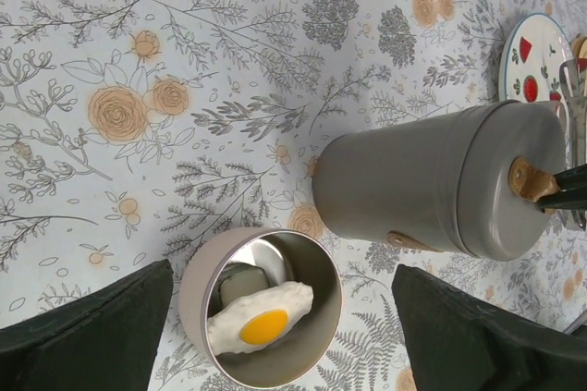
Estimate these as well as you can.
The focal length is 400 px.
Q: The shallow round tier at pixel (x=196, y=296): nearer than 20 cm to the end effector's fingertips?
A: Yep
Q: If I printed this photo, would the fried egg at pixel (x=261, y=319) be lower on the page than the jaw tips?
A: Yep.
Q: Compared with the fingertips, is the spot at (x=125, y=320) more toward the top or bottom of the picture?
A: The spot at (x=125, y=320) is closer to the bottom edge than the fingertips.
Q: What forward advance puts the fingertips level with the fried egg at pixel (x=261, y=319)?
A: The axial distance from the jaws to the fried egg at pixel (x=261, y=319) is 5.4 cm.
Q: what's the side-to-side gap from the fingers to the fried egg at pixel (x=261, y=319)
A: The left/right gap between the gripper fingers and the fried egg at pixel (x=261, y=319) measures 1.9 cm to the left.
